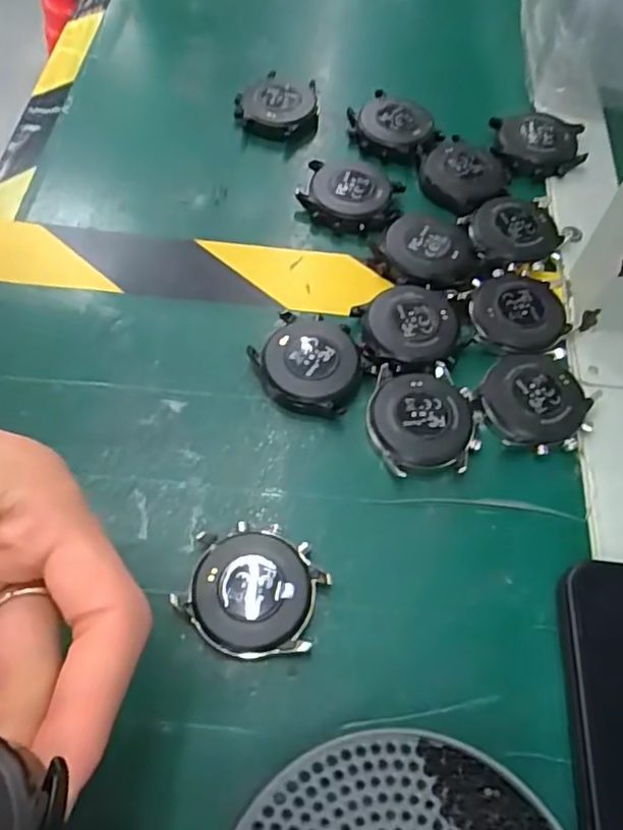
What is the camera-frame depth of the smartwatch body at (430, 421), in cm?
27.3
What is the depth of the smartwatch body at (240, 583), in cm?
23.7
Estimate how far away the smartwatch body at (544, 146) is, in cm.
36.1
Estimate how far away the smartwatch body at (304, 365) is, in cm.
28.7
